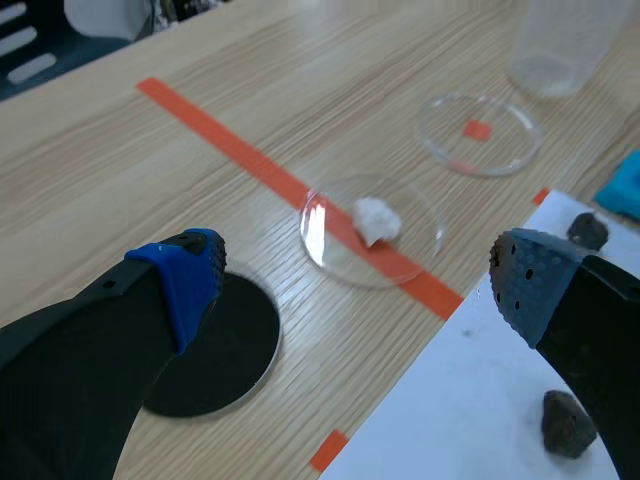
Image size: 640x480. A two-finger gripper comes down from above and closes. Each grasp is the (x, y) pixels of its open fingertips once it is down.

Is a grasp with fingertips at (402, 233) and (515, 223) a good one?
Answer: No

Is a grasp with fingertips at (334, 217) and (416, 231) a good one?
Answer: Yes

